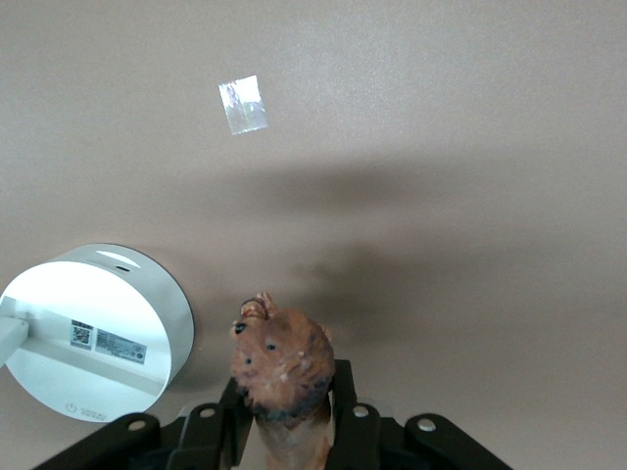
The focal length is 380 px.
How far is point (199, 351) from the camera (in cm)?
27.5
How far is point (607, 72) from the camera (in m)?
0.205
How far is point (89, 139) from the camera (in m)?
0.237
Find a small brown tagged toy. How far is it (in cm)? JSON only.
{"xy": [281, 362], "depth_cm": 12.1}
